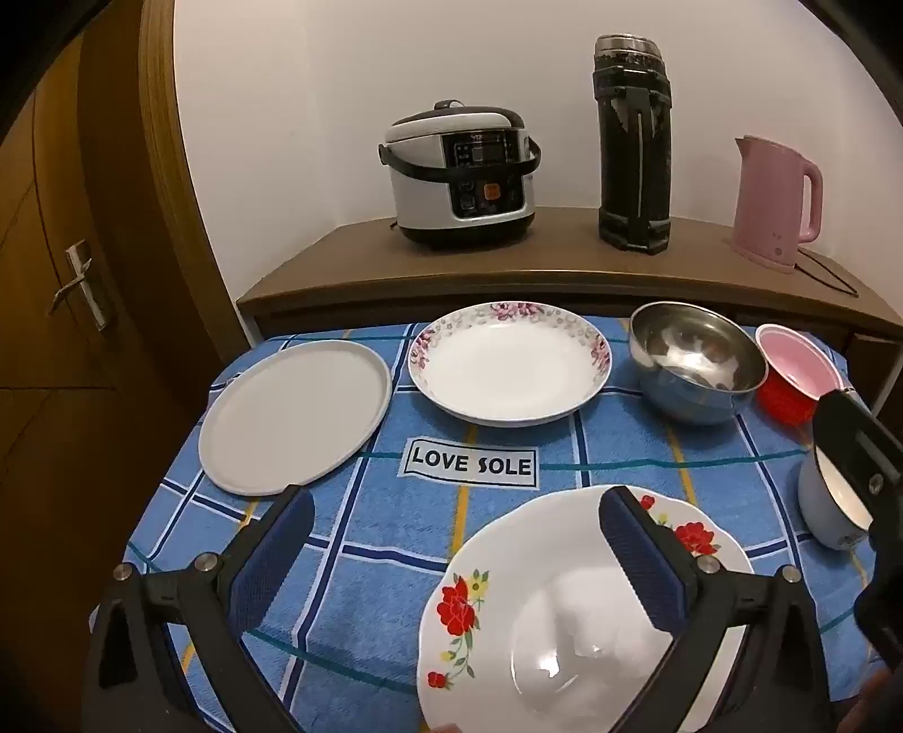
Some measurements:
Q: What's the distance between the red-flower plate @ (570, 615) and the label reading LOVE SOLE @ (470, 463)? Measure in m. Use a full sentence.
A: The distance separating the red-flower plate @ (570, 615) and the label reading LOVE SOLE @ (470, 463) is roughly 0.124 m.
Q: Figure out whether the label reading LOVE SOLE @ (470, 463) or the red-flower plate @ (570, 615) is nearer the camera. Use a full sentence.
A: In the depth comparison of the red-flower plate @ (570, 615) and the label reading LOVE SOLE @ (470, 463), the closer one is the red-flower plate.
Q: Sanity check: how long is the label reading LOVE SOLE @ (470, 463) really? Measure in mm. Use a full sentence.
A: In real life, the label reading LOVE SOLE @ (470, 463) is about 96 mm long.
